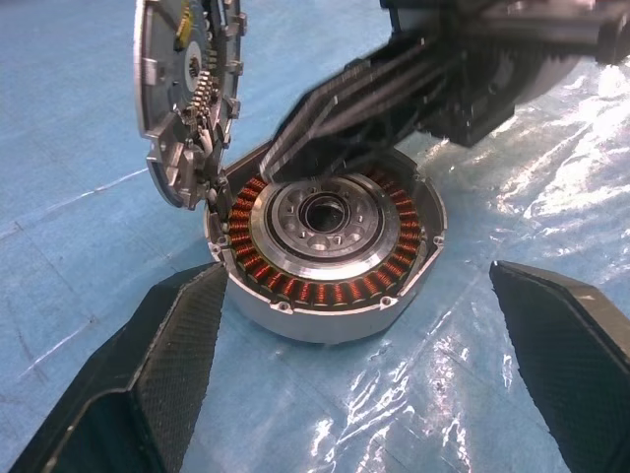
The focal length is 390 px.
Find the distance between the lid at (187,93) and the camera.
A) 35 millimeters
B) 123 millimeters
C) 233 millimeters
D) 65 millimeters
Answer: B
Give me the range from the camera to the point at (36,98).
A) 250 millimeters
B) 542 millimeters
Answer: A
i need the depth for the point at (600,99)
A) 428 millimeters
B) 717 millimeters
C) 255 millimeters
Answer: C
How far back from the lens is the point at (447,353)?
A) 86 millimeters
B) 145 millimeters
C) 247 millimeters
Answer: B
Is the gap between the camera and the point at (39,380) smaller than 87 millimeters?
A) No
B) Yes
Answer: A
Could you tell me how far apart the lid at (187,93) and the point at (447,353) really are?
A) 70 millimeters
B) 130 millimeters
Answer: B
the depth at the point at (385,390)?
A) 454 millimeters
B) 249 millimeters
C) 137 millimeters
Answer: C
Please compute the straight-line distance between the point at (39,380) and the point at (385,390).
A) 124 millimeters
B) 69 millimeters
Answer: A
